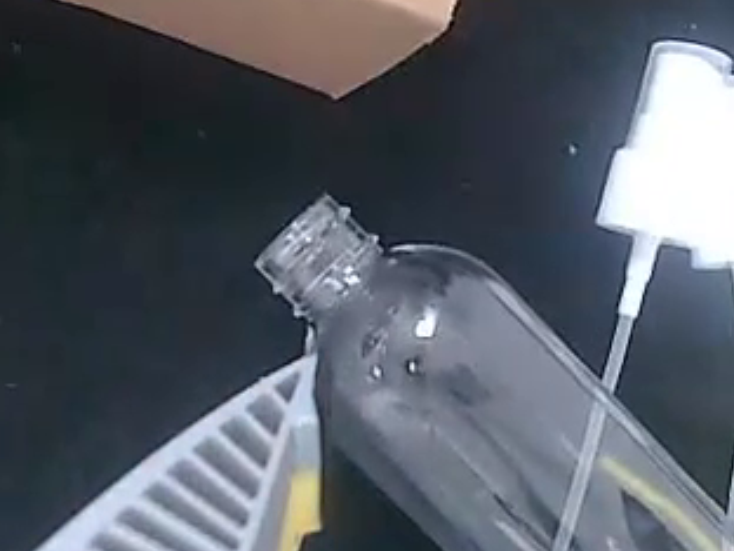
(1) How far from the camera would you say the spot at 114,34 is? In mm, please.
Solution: 203
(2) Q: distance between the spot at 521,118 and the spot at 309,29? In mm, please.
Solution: 69
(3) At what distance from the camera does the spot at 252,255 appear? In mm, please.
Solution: 208
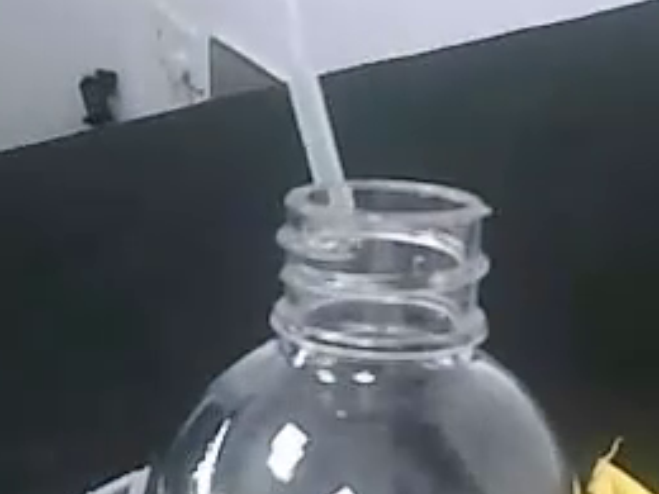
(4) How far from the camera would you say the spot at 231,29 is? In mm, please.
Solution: 1357
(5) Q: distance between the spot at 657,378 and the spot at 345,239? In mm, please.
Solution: 299
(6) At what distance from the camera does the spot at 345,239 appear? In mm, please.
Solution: 109
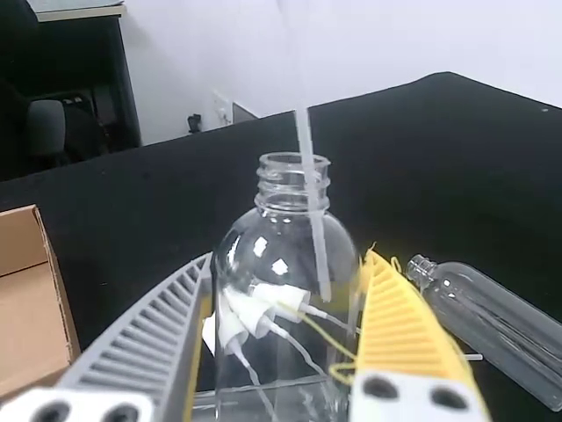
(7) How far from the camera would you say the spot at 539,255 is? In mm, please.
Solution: 339
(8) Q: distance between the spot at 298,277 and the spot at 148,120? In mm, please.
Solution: 1714
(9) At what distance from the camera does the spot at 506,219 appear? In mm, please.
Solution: 385
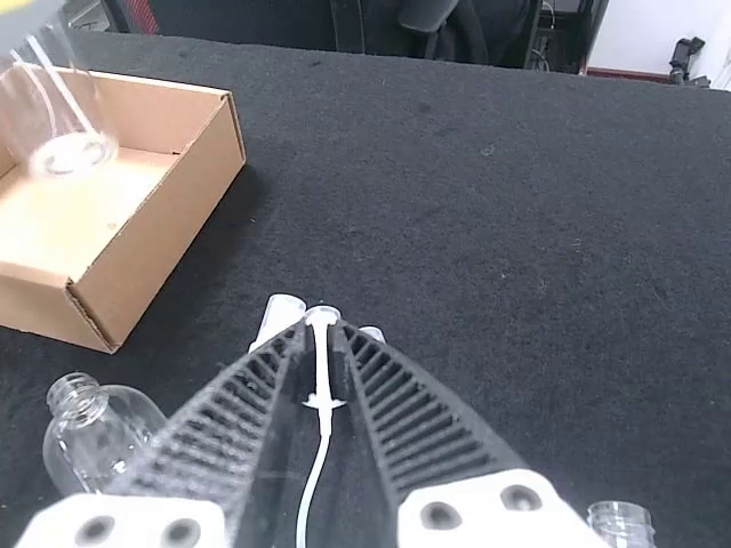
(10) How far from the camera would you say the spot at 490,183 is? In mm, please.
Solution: 311
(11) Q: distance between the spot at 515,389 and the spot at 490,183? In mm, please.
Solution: 136
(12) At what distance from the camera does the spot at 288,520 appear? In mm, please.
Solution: 192
